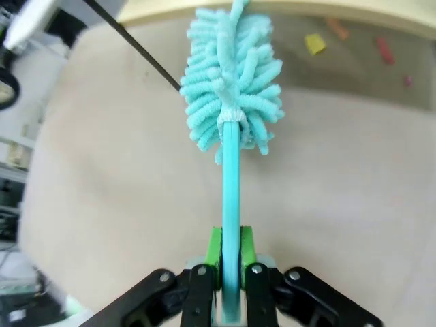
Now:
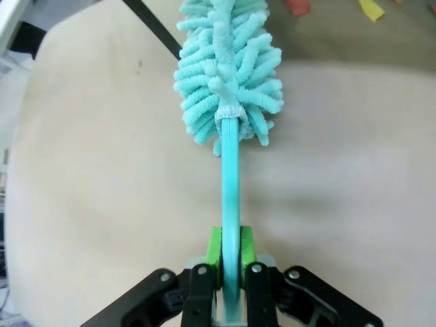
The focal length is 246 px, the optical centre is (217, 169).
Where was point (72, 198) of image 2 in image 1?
[87, 161]
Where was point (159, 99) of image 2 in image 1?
[155, 100]
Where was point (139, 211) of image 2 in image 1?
[130, 172]
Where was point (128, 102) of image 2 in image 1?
[135, 100]
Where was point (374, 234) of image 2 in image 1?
[275, 205]
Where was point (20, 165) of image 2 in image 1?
[49, 134]
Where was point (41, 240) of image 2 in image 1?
[57, 190]
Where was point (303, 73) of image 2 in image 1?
hidden
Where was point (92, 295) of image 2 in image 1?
[87, 231]
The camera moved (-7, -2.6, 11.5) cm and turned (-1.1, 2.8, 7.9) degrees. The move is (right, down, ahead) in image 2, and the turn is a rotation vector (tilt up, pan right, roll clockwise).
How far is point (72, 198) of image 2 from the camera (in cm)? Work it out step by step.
Same point in image 1: (87, 161)
Lens distortion: too large to triangulate
Depth ≈ 27.5 cm
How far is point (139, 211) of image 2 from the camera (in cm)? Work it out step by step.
Same point in image 1: (130, 172)
Lens distortion: small
Corrected for the turn = (130, 172) rotated by (1.1, -2.8, -7.9) degrees = (117, 180)
Disparity in y = 180 - 211 = -31 px
Pixels from centre = 180 - 169 = 11 px
Depth = (focal length · move down - pixels from centre · move ahead) / disparity = (246 · (-2.6) - 11 · 11.5) / (-31) = (-639.6 - 126.5) / (-31) = -766.1 / (-31) = 24.7 cm
